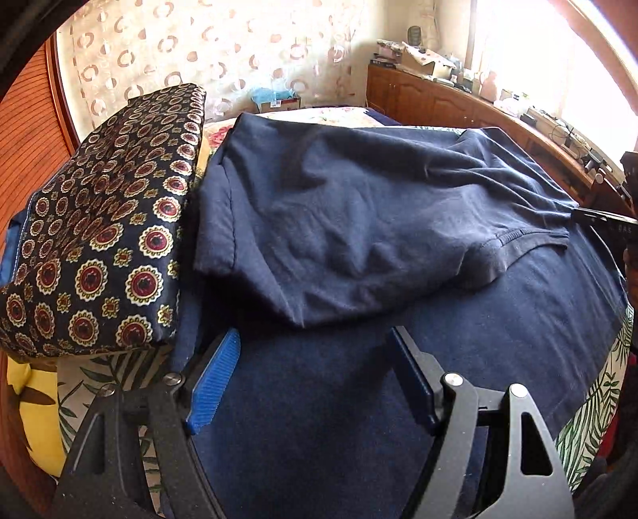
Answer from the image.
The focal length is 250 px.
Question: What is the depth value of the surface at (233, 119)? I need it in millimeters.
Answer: 1062 millimetres.

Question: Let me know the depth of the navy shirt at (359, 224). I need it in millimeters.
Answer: 166 millimetres.

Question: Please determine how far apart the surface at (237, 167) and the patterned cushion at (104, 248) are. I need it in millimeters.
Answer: 122 millimetres.

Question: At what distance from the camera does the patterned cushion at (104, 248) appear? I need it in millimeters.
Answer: 73 millimetres.

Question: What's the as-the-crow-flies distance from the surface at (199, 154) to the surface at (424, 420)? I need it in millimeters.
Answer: 206 millimetres.

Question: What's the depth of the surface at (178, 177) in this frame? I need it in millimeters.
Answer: 118 millimetres.

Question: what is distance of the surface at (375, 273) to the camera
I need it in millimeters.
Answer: 140 millimetres.

